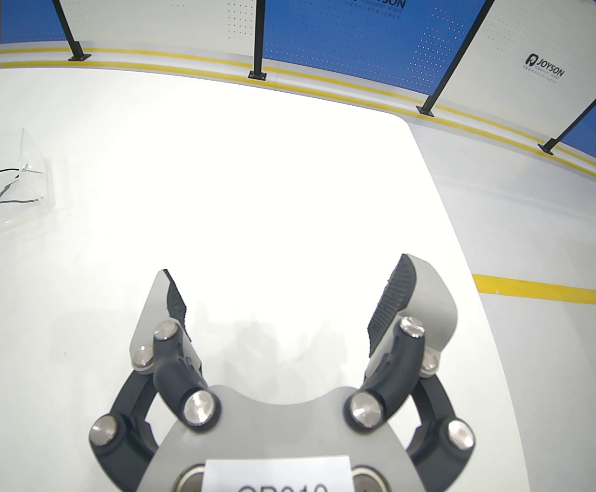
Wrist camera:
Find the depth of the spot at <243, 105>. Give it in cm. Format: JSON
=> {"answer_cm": 38.3}
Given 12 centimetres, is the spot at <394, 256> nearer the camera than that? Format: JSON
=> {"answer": false}
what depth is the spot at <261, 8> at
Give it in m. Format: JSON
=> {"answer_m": 1.122}
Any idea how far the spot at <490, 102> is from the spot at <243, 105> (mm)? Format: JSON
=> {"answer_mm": 2452}
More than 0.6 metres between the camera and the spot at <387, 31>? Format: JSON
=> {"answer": true}
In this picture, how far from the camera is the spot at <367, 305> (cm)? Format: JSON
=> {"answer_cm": 20.7}
